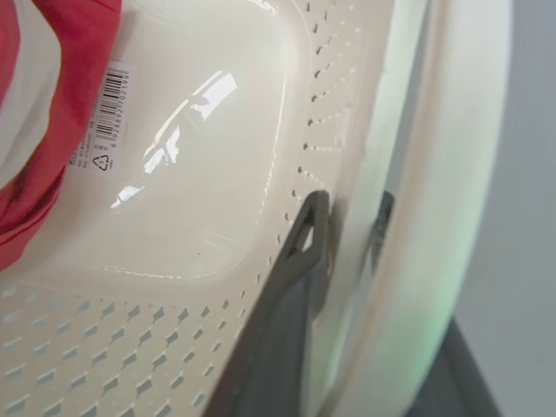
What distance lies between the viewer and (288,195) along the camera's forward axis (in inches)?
8.60

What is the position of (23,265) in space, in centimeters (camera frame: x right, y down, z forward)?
(-13.1, 2.9, 22.3)

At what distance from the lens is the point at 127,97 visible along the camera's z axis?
22.1 centimetres

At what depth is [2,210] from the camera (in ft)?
0.642

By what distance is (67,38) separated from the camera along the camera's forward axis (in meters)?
0.200

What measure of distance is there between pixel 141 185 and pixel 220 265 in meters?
0.062

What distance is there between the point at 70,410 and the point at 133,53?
173 millimetres

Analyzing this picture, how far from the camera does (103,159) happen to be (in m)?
0.223

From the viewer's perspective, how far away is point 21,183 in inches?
7.88

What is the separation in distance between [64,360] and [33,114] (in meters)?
0.111

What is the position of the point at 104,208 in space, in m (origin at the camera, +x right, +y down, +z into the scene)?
(-0.093, -0.001, 0.227)

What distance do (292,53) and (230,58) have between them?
3.5 centimetres

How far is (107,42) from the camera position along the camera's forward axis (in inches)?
8.21

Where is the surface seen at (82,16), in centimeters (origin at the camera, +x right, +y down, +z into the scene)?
(-9.7, -9.6, 20.1)

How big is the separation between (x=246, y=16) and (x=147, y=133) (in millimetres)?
86

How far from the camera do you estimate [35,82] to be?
169mm

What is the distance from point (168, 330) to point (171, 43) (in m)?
0.153

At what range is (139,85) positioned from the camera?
22.1cm
